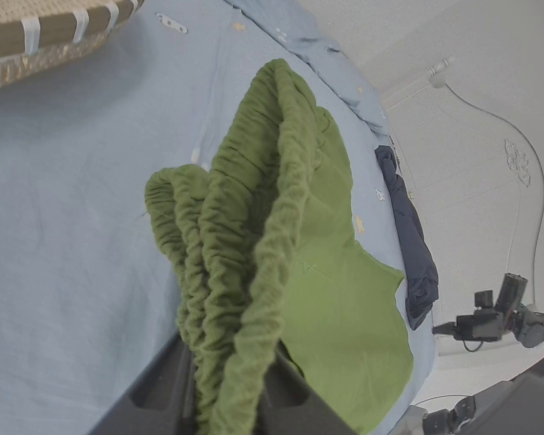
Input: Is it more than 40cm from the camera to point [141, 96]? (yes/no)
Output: no
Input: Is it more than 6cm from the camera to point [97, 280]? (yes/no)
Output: yes
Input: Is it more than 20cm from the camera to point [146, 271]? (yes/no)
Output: no
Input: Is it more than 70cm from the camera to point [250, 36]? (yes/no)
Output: no
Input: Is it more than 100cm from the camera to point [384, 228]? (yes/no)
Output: no
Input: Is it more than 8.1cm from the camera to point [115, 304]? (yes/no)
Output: yes
